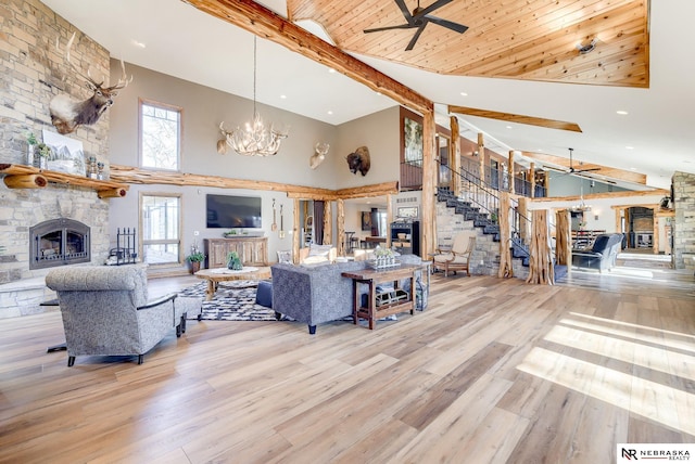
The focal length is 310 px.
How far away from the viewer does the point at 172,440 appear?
180 cm

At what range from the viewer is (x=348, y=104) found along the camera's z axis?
10008 millimetres

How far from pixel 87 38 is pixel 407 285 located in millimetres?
7797

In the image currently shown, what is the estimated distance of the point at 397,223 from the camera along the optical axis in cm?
982

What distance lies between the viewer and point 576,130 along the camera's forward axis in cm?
655

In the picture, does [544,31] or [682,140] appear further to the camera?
[682,140]

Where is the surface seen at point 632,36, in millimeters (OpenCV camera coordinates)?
(3267, -2246, 3525)

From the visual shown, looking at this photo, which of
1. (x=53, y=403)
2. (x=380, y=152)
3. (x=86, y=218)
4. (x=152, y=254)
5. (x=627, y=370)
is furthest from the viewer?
(x=380, y=152)

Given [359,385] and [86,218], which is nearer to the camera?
[359,385]

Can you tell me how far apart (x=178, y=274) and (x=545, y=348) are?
26.2 feet

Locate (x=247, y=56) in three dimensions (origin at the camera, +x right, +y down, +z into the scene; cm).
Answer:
(-229, -400, 702)

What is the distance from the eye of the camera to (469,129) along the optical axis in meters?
11.3

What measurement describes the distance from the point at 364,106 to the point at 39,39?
7716 mm

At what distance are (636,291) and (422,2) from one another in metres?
6.41

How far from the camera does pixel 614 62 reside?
3850mm

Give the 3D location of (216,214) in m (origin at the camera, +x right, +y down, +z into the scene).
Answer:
(-3.77, -0.52, 8.85)

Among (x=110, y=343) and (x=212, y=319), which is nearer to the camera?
(x=110, y=343)

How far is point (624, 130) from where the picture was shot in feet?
18.5

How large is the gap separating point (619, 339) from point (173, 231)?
9.06 meters

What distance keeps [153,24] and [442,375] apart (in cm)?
758

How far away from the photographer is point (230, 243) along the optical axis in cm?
870

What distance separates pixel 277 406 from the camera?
84.6 inches

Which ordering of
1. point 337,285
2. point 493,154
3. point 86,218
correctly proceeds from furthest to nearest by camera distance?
1. point 493,154
2. point 86,218
3. point 337,285
